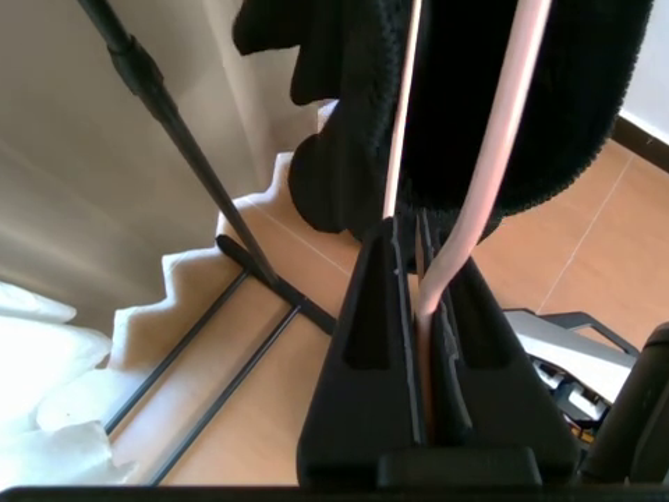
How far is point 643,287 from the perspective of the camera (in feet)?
3.740

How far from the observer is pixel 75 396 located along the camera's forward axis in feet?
3.767

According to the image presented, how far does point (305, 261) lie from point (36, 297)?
621 millimetres

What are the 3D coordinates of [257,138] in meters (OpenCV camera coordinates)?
(-0.179, -0.263, 1.090)

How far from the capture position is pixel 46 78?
59.9 cm

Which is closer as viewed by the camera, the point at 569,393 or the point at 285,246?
the point at 569,393

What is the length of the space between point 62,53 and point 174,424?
83.6cm

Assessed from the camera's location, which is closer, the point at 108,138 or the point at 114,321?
the point at 108,138

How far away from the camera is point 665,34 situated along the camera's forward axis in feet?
3.305

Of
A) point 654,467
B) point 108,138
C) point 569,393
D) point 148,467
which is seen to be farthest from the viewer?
point 148,467

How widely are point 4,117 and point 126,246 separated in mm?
421

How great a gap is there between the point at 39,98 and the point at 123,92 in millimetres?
120

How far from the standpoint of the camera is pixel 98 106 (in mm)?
688

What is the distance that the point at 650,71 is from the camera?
109.8cm

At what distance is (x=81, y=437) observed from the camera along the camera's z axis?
30.13 inches

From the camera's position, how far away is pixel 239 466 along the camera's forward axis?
1073 millimetres

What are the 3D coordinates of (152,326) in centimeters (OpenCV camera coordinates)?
(-45.9, 19.3, 120.3)

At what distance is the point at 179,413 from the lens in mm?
1121

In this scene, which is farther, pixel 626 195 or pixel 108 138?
pixel 626 195

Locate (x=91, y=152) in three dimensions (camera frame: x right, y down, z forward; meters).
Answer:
(-0.376, -0.153, 0.743)

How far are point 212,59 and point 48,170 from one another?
31.3 centimetres

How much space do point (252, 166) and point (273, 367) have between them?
1.632 ft

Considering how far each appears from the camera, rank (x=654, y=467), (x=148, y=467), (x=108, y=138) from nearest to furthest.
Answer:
(x=654, y=467)
(x=108, y=138)
(x=148, y=467)
